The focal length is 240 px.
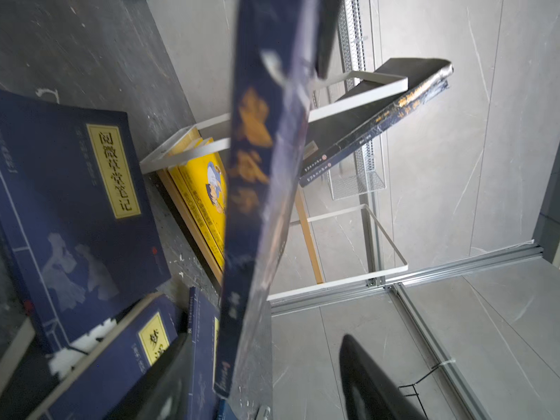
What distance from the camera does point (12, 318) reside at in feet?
0.481

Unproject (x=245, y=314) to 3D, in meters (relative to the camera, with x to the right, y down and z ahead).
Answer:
(-0.014, 0.040, 0.095)

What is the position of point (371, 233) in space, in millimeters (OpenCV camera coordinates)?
(295, 72, 788)

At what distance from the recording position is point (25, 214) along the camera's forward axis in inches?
6.04

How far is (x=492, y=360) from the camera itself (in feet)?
2.139

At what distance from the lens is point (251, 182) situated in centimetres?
6.0

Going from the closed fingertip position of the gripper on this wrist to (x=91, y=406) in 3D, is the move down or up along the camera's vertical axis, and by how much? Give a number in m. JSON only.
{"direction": "down", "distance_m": 0.082}

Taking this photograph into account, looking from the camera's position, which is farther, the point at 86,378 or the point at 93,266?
the point at 93,266

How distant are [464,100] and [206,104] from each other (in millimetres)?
663

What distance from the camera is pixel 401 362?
27.46 inches

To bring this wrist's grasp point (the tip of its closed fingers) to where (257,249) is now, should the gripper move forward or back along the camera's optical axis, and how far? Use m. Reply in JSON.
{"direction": "back", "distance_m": 0.022}

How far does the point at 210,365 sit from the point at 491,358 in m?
0.749

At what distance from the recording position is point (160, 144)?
0.394 m

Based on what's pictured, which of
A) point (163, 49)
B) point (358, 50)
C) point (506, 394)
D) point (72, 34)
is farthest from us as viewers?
point (506, 394)

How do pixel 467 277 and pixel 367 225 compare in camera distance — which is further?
pixel 467 277

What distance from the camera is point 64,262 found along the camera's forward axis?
168 millimetres

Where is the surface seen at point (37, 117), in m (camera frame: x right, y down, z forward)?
(-0.201, -0.072, 0.183)

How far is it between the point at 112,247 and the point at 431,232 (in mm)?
904

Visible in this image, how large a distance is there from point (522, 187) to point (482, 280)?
30.2 centimetres

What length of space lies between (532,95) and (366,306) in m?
0.719

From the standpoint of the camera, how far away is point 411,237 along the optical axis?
83.0 cm

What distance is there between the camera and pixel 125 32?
0.369m

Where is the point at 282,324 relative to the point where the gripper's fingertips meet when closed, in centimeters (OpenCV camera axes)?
(1.4, 35.1, 79.2)

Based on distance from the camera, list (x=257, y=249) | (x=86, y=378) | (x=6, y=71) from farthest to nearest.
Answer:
1. (x=6, y=71)
2. (x=86, y=378)
3. (x=257, y=249)

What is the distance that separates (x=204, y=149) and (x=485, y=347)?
87.0 cm

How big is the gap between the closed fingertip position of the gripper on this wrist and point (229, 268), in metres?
0.036

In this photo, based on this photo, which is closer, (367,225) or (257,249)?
(257,249)
